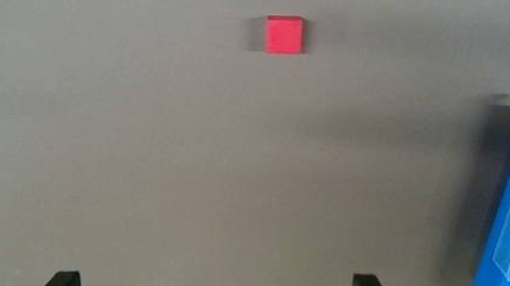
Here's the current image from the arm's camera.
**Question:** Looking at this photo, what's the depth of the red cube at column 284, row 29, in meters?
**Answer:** Roughly 0.476 meters.

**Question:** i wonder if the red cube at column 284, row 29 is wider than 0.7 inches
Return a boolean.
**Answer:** True

